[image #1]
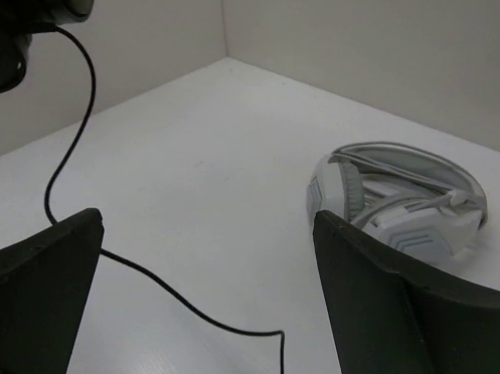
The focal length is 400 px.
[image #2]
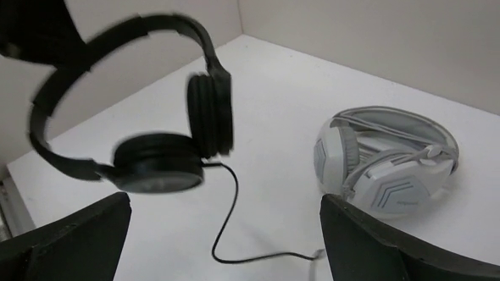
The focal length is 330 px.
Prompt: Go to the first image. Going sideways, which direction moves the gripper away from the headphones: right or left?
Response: Left.

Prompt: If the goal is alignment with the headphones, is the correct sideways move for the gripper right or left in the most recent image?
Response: Left.

